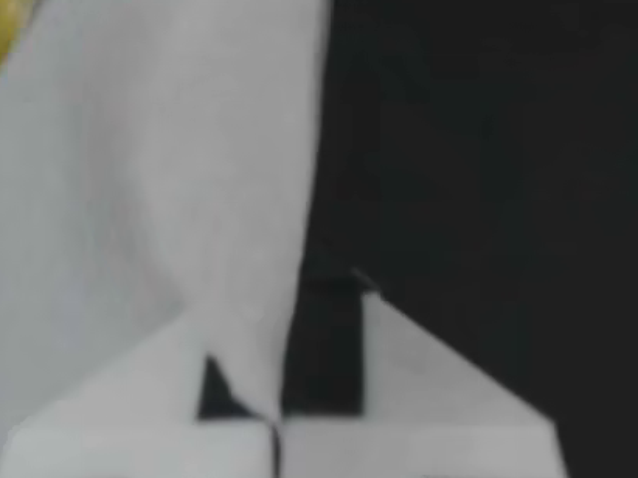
Input: Estimate the camera's range to the spot at pixel x=396, y=70.
A: 48.1 inches
B: 25.4 inches
C: 13.4 inches
Output: C
Input: How far is the spot at pixel x=466, y=278 located from the spot at pixel x=396, y=70?
A: 6.8 inches
B: 4.7 inches
C: 2.2 inches
D: 3.2 inches
Output: D
Input: How far is the spot at pixel x=508, y=216 located from the spot at pixel x=556, y=56?
A: 2.6 inches
B: 5.0 inches
Output: A
Input: the depth at the spot at pixel x=345, y=38?
A: 28.3 inches
B: 19.7 inches
C: 13.7 inches
D: 40.7 inches
Output: C
Input: The spot at pixel x=556, y=56 — depth?
A: 13.6 inches
B: 51.0 inches
C: 26.3 inches
Output: A
Input: Distance, the spot at pixel x=345, y=38 to the spot at pixel x=354, y=11?
Output: 0.5 inches
Input: The spot at pixel x=508, y=216 closer than 10 inches to the lens?
A: Yes
B: No
Output: B
Input: What's nearer the camera in this picture, the spot at pixel x=354, y=11 or the spot at pixel x=466, y=278?
A: the spot at pixel x=354, y=11
B: the spot at pixel x=466, y=278
Output: B
